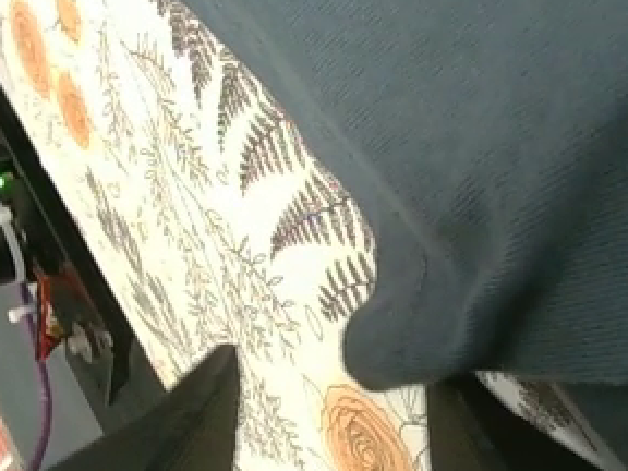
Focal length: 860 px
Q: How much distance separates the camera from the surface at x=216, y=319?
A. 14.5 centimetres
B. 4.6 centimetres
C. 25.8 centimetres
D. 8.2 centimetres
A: C
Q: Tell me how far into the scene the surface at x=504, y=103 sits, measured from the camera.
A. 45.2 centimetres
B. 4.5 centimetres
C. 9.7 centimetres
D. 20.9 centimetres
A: C
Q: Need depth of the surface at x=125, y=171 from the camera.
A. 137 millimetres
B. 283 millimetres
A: B
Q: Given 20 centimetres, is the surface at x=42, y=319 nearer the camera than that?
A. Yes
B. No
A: B
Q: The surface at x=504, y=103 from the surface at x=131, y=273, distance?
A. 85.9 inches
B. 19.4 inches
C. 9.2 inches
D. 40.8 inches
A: C
